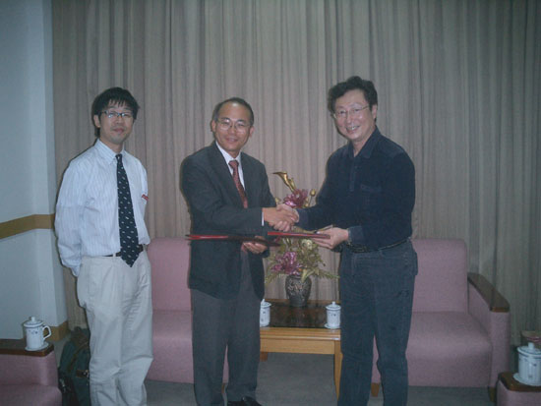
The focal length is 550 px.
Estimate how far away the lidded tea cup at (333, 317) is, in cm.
308.3
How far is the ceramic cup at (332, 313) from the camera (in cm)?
308.3
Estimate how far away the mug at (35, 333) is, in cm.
243.0
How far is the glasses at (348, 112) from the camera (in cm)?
242.7
